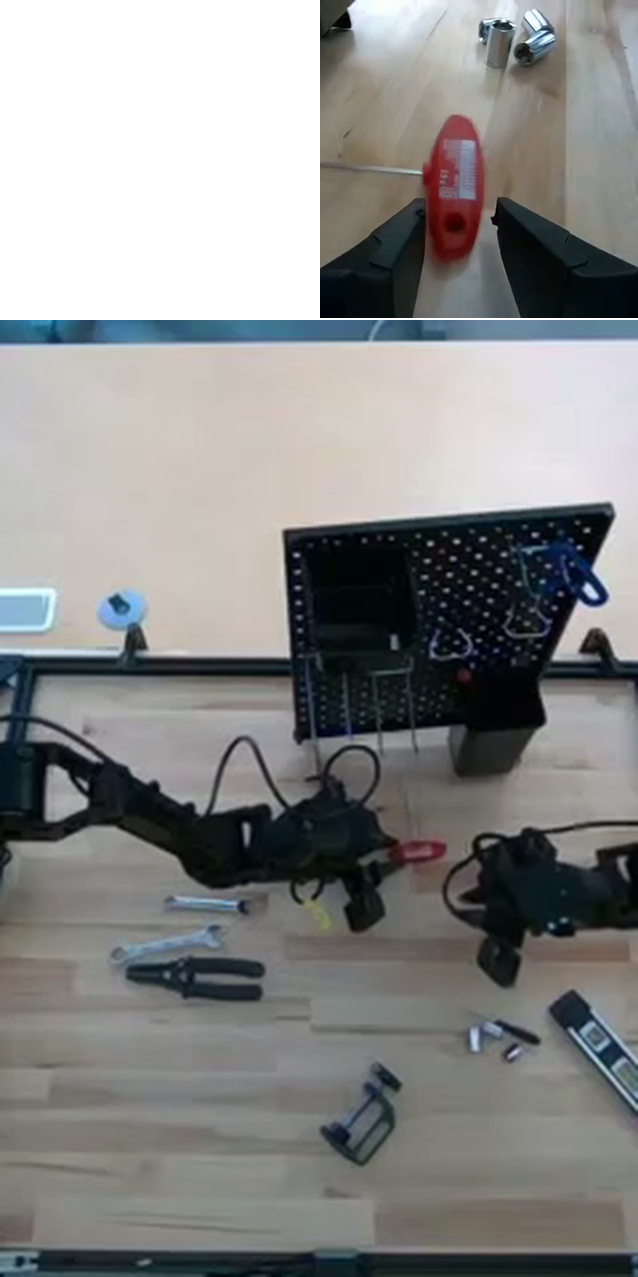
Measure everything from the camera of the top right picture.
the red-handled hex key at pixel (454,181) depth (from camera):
12 cm
